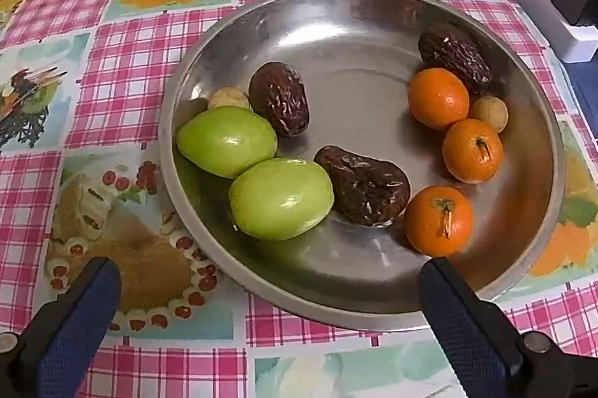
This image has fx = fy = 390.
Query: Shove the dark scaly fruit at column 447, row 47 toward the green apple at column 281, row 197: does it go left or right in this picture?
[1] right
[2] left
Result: [2] left
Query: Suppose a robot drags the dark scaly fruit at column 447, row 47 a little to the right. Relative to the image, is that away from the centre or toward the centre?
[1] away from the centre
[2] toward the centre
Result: [1] away from the centre
